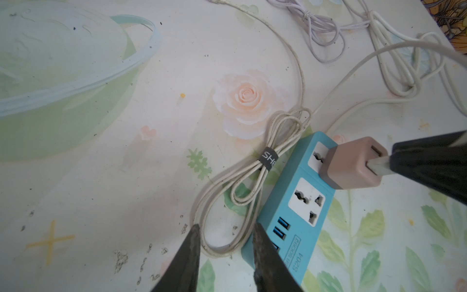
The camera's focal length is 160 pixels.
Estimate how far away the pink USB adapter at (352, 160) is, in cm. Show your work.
Physical size ≈ 4.3 cm
Edges: (351, 141), (355, 188)
Size in pixels = √((355 - 351)² + (188 - 141)²) = 47 px
Distance from the camera = focal length · physical size / size in pixels = 160 · 4.3 / 47 = 14.6 cm
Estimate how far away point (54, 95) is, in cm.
17.4
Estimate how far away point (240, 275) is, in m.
0.162
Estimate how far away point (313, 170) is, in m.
0.183
